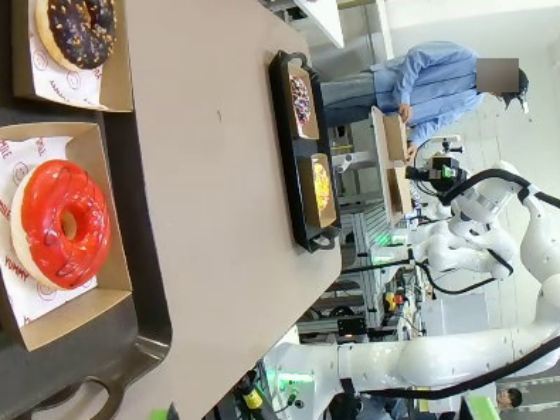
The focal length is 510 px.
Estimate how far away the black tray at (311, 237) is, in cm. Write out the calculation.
Actual span ≈ 38.5 cm
Opposite edges: (290, 54), (320, 249)
Span in pixels = √((320 - 290)² + (249 - 54)²) = 197 px
Depth = focal length · actual span / span in pixels = 510 · 38.5 / 197 = 99.7 cm
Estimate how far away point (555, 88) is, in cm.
448.1
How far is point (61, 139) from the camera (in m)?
0.365
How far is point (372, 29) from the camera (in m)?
3.915
